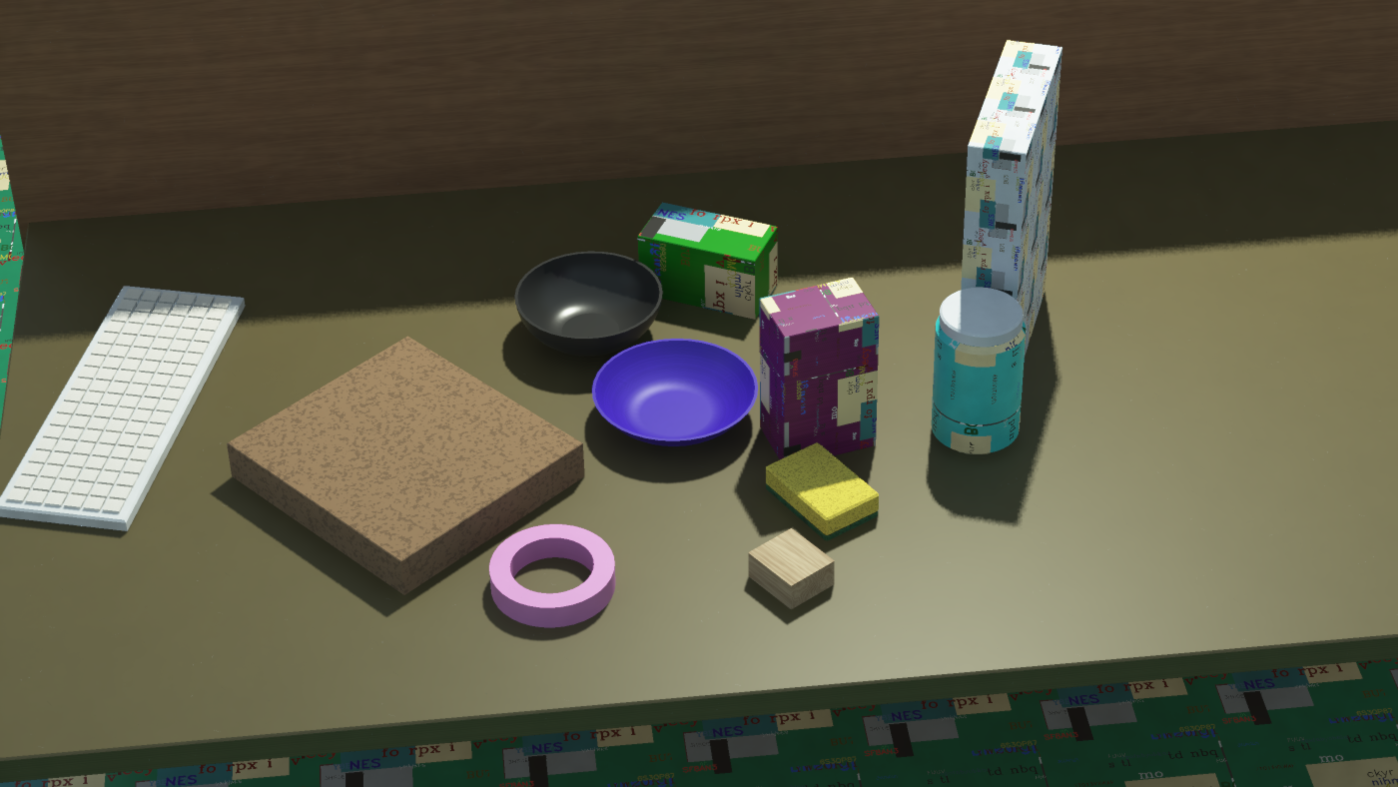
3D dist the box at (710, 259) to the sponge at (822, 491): 1ft
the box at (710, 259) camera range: 9ft
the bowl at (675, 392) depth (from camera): 9ft
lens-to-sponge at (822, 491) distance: 9ft
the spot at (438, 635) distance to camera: 8ft
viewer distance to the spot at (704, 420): 9ft
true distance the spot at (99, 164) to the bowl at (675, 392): 2ft
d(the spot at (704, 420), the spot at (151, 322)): 2ft
